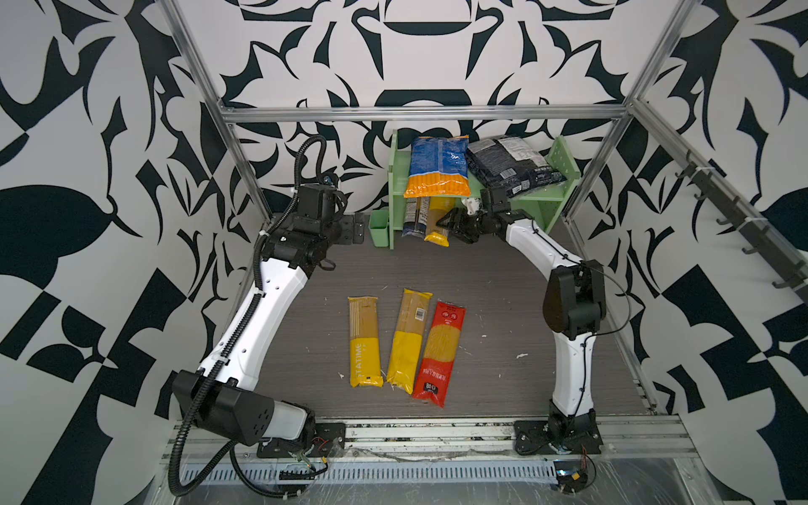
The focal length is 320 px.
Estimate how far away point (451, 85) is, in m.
0.906
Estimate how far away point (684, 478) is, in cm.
70.7
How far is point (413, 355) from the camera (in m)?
0.862
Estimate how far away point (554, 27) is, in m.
0.804
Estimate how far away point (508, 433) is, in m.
0.763
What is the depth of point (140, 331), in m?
0.671
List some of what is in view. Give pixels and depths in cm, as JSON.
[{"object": "red spaghetti pack", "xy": [434, 375], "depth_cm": 82.1}, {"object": "aluminium base rail", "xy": [475, 453], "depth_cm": 73.8}]
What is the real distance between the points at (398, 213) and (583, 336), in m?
0.630
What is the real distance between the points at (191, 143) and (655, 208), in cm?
124.5
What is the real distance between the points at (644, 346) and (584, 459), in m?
0.379
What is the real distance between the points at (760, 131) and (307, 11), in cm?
98.8
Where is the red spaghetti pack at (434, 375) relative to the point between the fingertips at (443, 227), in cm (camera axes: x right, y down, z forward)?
-4.1, 39.0, -15.3
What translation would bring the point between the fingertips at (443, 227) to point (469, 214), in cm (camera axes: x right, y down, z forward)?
6.2, -3.2, -7.6
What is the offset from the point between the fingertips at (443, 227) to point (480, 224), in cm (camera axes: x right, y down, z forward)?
8.5, -0.2, -11.7
